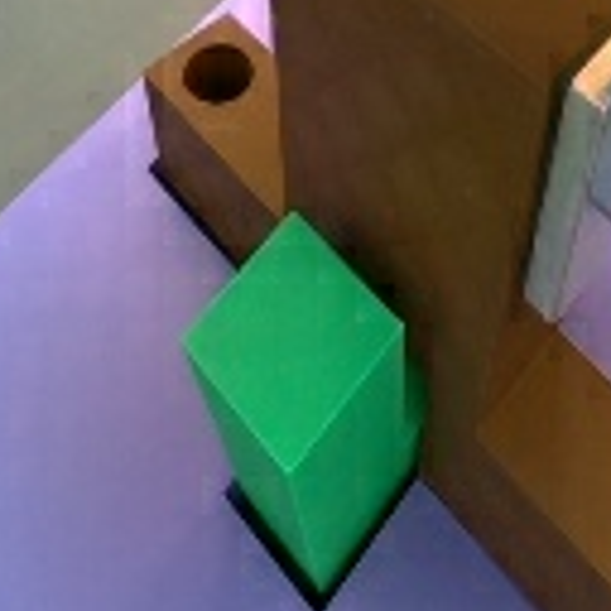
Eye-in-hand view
The estimated depth of the spot at <425, 603> from the camera is seventeen centimetres.
The estimated distance from the spot at <392, 368> to the spot at <300, 334> is two centimetres.
In camera coordinates, the spot at <233, 60> has a depth of twenty-three centimetres.
Taking the spot at <300, 334> as the reference, the spot at <204, 199> is farther away by nine centimetres.
The distance from the spot at <204, 199> to the spot at <233, 60> is three centimetres.
Measured point to point, the spot at <425, 603> and the spot at <36, 536> are ten centimetres apart.
